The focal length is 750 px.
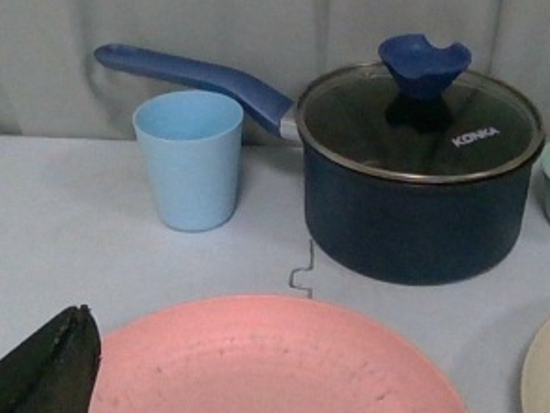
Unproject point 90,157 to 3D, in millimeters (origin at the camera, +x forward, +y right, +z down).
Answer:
(642, -155, -42)

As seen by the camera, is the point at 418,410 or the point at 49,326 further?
the point at 418,410

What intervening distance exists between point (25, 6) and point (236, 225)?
232 mm

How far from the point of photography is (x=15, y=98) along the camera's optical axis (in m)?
0.637

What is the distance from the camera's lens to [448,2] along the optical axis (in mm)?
541

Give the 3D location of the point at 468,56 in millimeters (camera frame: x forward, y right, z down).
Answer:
(477, 127, -98)

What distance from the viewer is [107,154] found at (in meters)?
0.648

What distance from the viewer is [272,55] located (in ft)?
1.907

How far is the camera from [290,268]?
524mm

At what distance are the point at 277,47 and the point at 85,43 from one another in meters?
0.154

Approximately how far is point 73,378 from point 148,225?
47.6cm

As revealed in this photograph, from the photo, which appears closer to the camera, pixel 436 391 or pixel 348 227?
pixel 436 391

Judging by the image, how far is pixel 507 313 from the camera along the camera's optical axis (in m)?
0.481

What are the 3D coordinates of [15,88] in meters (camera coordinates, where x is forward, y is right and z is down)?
(0.630, -0.215, -0.099)

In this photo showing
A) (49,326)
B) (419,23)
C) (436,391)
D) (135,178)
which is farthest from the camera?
(135,178)

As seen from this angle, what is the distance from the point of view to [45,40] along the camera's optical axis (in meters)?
0.590

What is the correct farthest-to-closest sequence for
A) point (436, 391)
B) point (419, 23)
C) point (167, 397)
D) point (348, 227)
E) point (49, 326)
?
point (419, 23), point (348, 227), point (167, 397), point (436, 391), point (49, 326)

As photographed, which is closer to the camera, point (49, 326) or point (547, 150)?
point (49, 326)

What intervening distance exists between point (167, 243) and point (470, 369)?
0.756ft

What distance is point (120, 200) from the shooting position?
23.26 inches

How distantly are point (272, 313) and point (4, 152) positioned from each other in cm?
32.6

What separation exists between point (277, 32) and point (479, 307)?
25.3 centimetres

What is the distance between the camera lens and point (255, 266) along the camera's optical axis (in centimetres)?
52.7
